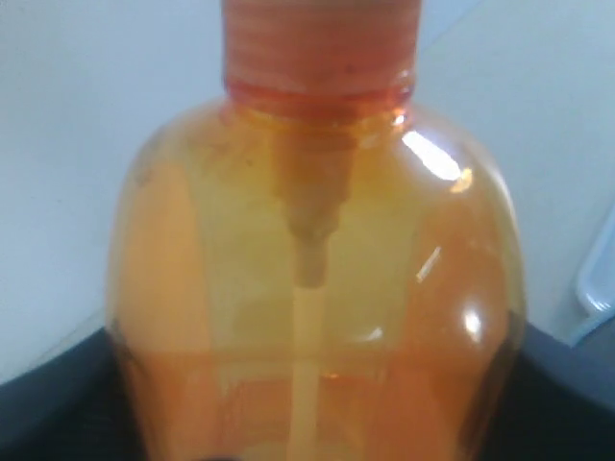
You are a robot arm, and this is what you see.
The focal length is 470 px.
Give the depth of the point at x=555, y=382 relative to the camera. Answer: About 7.7 cm.
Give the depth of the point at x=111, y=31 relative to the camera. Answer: About 37.1 cm.
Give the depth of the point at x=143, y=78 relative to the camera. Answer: About 40.0 cm.
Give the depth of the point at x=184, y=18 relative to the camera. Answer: About 41.0 cm.
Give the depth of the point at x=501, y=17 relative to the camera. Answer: About 68.1 cm.
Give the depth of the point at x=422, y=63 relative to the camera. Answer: About 64.3 cm.
